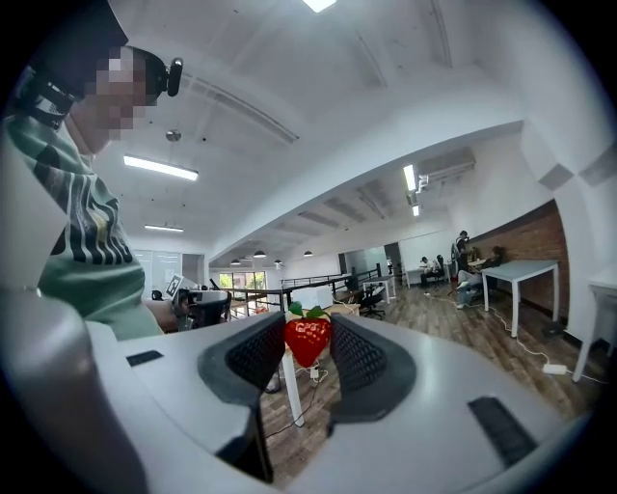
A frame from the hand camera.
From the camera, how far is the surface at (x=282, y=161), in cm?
240.4 centimetres
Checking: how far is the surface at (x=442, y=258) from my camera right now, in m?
4.466 metres
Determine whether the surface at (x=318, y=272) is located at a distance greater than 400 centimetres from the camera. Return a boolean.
True
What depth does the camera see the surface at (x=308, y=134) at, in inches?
79.3 inches
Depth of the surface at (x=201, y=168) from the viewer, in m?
2.636 metres
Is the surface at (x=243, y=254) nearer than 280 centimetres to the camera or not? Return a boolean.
False
